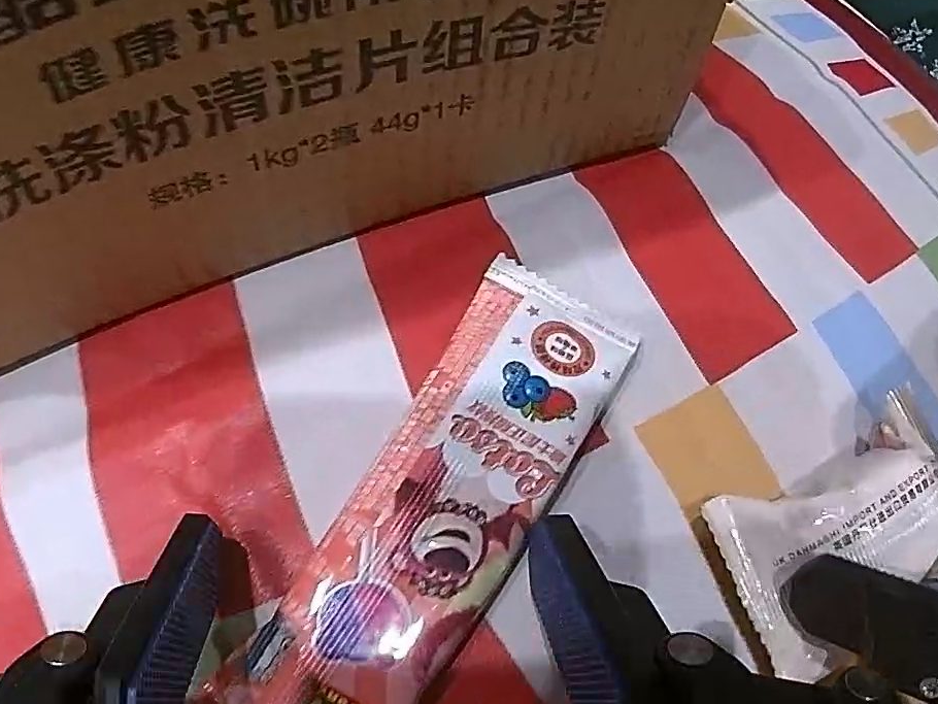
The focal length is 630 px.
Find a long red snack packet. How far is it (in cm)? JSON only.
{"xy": [323, 695], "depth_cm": 10.2}
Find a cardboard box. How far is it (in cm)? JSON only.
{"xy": [42, 2], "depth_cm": 7.4}
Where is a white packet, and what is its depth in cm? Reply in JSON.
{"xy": [890, 509], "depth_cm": 9.8}
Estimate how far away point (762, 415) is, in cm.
13.3
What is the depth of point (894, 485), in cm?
9.9
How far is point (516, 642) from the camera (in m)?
0.114
